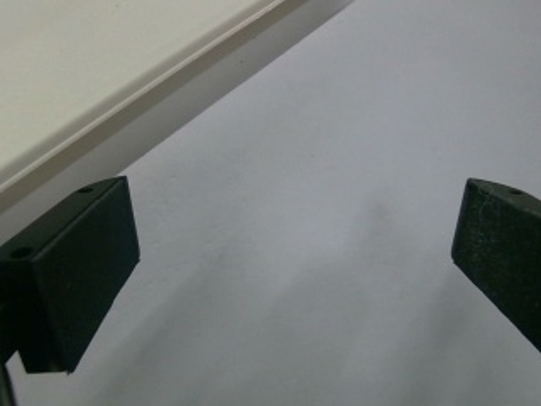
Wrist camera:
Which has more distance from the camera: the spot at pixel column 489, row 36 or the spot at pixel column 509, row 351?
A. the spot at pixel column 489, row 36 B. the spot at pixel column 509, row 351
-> A. the spot at pixel column 489, row 36
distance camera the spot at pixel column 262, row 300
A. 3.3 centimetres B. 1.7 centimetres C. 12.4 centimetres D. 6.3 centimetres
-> C. 12.4 centimetres
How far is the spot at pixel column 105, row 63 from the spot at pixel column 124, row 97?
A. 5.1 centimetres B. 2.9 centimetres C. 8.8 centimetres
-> B. 2.9 centimetres
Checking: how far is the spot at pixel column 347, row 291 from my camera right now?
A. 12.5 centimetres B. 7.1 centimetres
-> A. 12.5 centimetres
